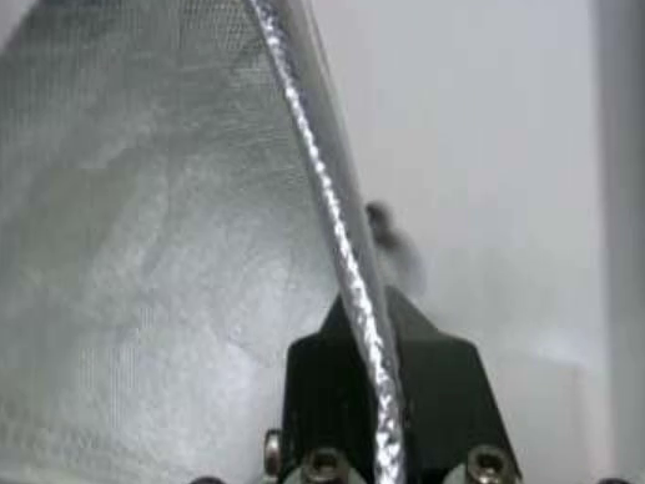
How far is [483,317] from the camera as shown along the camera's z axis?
90.7cm

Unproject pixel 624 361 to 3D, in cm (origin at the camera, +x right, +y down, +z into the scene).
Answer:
(44.6, 13.2, 88.2)

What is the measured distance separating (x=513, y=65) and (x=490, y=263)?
0.211 m

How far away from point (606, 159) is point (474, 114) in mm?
184

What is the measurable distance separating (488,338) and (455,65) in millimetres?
303

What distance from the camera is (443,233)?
94.3 cm

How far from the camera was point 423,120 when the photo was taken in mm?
941

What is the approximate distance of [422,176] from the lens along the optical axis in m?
0.960

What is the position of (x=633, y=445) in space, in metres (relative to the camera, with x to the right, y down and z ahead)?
(0.473, 0.233, 0.901)

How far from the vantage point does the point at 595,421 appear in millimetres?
845

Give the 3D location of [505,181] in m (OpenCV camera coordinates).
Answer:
(0.256, -0.062, 0.847)

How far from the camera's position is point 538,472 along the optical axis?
81.6cm

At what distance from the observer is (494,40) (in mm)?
829

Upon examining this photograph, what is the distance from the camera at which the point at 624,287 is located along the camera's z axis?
874 millimetres

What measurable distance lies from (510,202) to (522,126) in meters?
0.080

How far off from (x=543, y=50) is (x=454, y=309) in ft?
1.032

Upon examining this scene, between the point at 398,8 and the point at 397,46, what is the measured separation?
0.043 metres

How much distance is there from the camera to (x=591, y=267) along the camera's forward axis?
81.4cm
